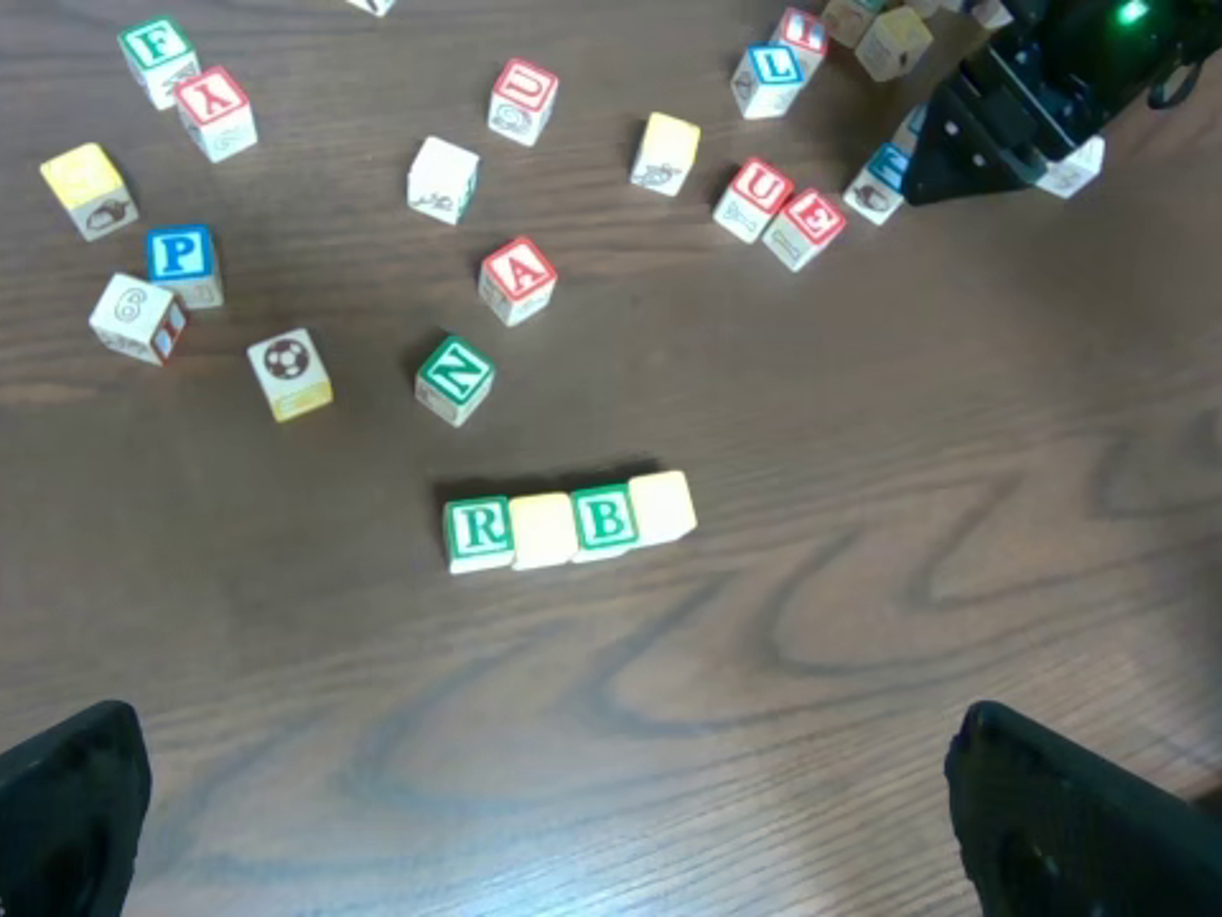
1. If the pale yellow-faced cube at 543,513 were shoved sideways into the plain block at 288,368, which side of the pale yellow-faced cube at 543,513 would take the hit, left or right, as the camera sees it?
left
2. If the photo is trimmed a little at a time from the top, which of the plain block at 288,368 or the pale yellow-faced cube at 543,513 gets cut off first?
the plain block
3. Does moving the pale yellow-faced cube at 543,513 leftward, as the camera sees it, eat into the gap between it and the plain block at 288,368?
yes
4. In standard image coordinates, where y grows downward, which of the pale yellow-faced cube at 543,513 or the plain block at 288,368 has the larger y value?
the pale yellow-faced cube
